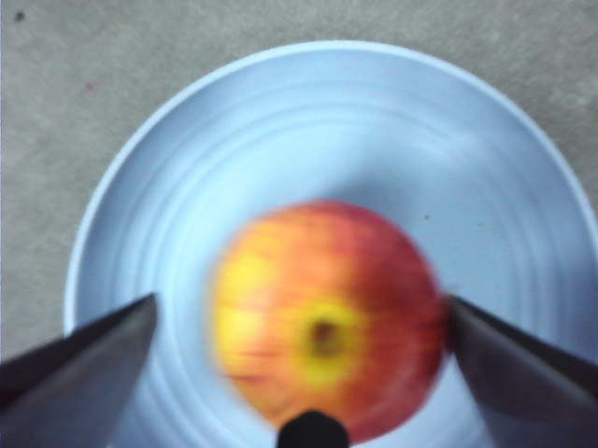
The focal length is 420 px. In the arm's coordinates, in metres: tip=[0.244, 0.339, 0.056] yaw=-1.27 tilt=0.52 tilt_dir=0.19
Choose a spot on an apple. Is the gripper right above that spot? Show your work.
Apple: pixel (331, 307)
Going straight down, the gripper lands at: (306, 303)
Gap right in the picture ≈ 0.004 m
Gap up in the picture ≈ 0.001 m
Picture right, in the arm's axes = (cos(yaw), sin(yaw)) = (cos(-1.27), sin(-1.27)) = (0.296, -0.955)
Picture up, in the arm's axes = (-sin(yaw), cos(yaw)) = (0.955, 0.296)
Move = gap right · picture right + gap up · picture up = 0.004 · (0.296, -0.955) + 0.001 · (0.955, 0.296) = (0.002, -0.004) m
Goal = tip + move = (0.244, 0.339) + (0.002, -0.004) = (0.246, 0.335) m
Distance to move = √(0.002² + (-0.004)²) = 0.004 m
Lined up (within 0.02 m)? 0.004 < 0.02, so yes
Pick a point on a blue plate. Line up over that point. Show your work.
Blue plate: pixel (385, 128)
Going straight down, the gripper lands at: (306, 303)
Gap right in the picture ≈ 0.035 m
Gap up in the picture ≈ 0.073 m
Picture right, in the arm's axes = (cos(yaw), sin(yaw)) = (cos(-1.27), sin(-1.27)) = (0.296, -0.955)
Picture up, in the arm's axes = (-sin(yaw), cos(yaw)) = (0.955, 0.296)
Move = gap right · picture right + gap up · picture up = 0.035 · (0.296, -0.955) + 0.073 · (0.955, 0.296) = (0.080, -0.012) m
Goal = tip + move = (0.244, 0.339) + (0.080, -0.012) = (0.324, 0.327) m
Distance to move = √(0.080² + (-0.012)²) = 0.081 m
Lined up before moving (within 0.02 m)? 0.081 ≥ 0.02, so no
